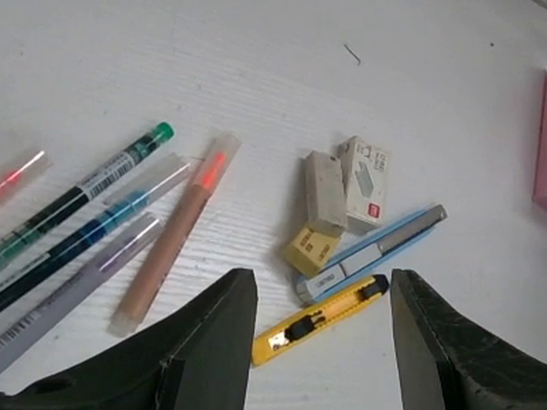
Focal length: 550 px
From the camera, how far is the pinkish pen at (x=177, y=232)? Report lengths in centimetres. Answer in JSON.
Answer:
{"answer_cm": 28.0}
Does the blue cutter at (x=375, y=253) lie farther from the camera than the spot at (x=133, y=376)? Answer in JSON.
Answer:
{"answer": true}
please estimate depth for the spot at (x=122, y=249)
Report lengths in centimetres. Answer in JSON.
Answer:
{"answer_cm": 26.8}
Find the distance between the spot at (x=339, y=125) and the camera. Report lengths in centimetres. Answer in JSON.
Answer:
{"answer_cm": 36.9}
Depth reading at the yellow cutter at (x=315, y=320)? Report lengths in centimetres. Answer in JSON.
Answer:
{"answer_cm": 31.0}
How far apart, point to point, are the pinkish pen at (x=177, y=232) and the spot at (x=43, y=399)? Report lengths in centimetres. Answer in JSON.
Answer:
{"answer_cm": 21.5}
